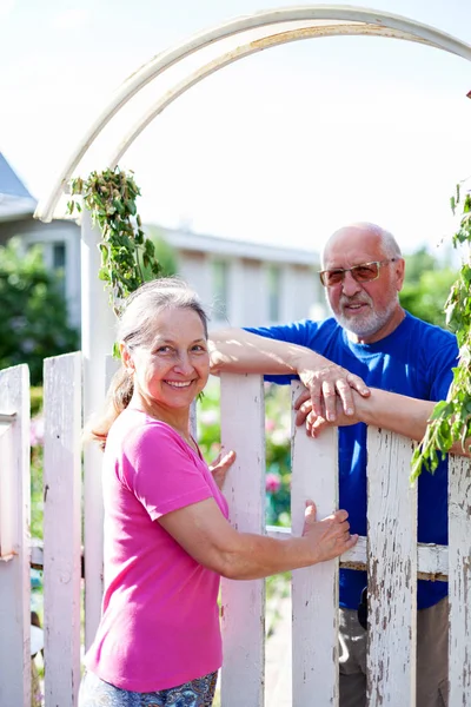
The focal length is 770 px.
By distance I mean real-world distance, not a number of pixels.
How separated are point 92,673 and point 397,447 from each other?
98 cm

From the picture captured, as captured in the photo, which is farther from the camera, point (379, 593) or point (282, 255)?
point (282, 255)

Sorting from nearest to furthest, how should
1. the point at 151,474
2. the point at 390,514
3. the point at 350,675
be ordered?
the point at 151,474 → the point at 390,514 → the point at 350,675

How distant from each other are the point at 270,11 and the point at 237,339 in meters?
0.94

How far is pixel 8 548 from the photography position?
2633mm

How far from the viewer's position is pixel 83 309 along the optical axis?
267cm

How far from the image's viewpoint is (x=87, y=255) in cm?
263

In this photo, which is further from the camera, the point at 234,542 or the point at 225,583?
the point at 225,583

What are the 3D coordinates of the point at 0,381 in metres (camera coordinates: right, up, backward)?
(-0.81, -0.10, -2.66)

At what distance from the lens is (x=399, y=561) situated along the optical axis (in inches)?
83.8

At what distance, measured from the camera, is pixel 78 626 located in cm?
261

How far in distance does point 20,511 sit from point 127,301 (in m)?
0.94

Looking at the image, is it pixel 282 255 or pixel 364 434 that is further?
pixel 282 255

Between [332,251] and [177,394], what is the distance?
0.79 meters

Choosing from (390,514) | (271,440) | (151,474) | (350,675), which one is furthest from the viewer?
(271,440)

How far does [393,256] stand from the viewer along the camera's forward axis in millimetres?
2447

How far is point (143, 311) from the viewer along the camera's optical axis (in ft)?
6.48

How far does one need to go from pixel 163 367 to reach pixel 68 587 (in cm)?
107

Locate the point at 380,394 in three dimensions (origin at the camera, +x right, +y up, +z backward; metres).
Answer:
(0.38, -0.11, -2.04)

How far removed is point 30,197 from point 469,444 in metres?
1.66

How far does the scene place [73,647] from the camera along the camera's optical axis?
260cm

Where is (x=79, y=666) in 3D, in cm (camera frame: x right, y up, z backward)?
(-53, -106, -262)

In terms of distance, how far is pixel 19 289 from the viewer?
44.8 feet
